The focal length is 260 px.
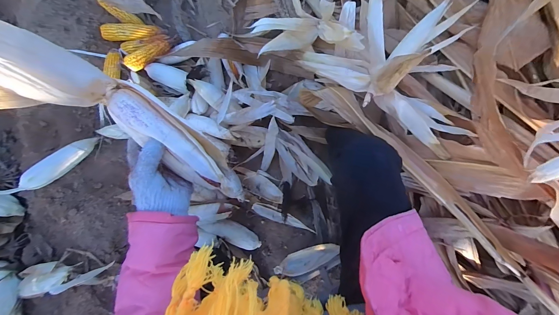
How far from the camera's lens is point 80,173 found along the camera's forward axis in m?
0.775

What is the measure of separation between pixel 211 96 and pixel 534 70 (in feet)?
2.499

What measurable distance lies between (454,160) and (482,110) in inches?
6.14

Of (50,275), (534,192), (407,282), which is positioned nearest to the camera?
(407,282)

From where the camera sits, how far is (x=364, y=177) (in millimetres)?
730

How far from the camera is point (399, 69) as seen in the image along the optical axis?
0.449 metres

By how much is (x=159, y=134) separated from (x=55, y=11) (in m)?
0.883

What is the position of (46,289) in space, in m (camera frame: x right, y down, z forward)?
(-0.633, 0.359, 0.695)

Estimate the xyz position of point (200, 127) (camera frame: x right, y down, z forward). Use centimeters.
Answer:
(-23.5, -8.9, 76.2)

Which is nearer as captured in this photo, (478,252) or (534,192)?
(534,192)

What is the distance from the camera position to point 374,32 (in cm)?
49.8

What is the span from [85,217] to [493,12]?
1044 mm

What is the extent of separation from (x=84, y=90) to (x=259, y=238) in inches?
24.82

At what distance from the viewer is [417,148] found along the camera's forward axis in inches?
22.75

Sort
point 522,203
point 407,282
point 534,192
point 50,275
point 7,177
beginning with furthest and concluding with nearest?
point 7,177, point 50,275, point 522,203, point 534,192, point 407,282

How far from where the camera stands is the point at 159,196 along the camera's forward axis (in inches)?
13.42

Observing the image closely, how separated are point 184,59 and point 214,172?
26.57 inches

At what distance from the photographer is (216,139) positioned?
0.751 meters

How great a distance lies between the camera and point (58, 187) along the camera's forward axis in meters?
0.749

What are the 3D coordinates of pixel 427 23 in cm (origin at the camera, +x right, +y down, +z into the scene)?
(28.4, -25.7, 49.1)

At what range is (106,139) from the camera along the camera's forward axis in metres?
0.824

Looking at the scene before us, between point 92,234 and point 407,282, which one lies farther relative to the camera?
point 92,234

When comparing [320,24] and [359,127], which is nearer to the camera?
[359,127]
